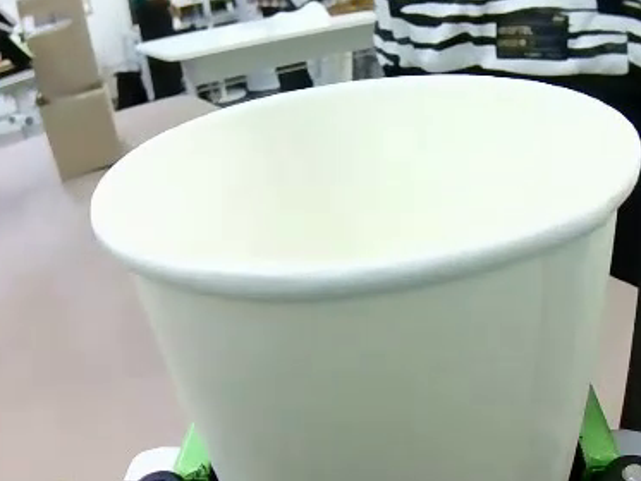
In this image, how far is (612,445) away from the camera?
10.3 centimetres

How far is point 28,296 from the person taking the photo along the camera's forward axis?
433 mm

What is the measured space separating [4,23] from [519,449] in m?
0.695

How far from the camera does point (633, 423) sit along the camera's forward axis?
165 millimetres

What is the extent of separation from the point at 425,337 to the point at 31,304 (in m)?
0.420

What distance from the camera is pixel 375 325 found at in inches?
2.59

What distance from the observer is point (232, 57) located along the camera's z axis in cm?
175.4

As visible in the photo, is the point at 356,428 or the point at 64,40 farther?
the point at 64,40

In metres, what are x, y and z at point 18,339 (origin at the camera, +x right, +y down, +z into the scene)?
(-0.201, 0.066, 0.380)

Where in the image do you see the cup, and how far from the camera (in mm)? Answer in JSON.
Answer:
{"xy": [377, 335], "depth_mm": 66}

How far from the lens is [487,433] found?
0.077m

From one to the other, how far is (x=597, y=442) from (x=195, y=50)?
5.819 feet

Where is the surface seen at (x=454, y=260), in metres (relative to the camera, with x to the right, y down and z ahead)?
(0.014, 0.002, 0.062)

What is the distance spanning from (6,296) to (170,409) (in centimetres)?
22.7

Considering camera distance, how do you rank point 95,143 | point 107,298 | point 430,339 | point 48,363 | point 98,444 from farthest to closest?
point 95,143 → point 107,298 → point 48,363 → point 98,444 → point 430,339

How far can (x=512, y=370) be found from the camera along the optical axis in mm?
73

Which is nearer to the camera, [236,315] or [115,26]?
[236,315]

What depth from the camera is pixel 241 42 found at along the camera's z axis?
5.694 feet
